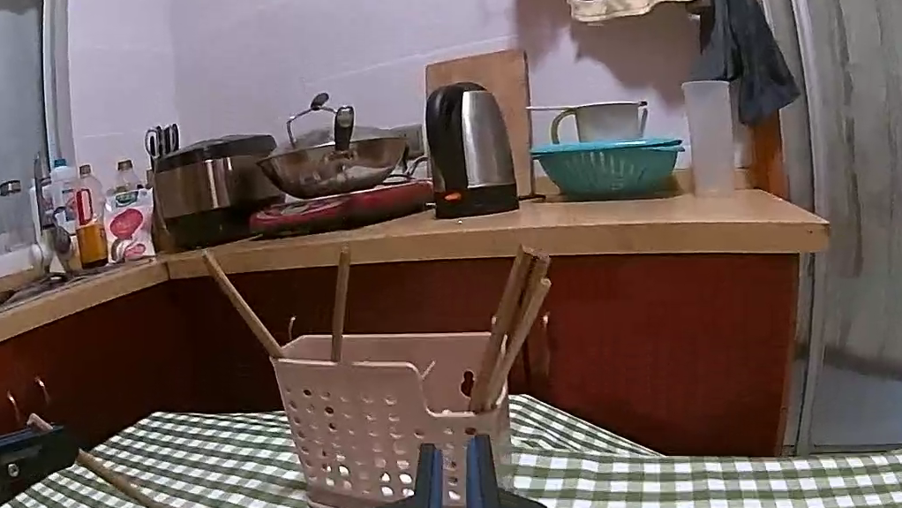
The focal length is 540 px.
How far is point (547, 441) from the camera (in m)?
0.590
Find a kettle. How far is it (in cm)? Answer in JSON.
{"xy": [465, 132], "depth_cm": 84.2}
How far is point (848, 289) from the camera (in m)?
1.188
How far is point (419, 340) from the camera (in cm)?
43.3
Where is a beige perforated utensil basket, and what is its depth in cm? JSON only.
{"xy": [362, 415], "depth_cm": 40.0}
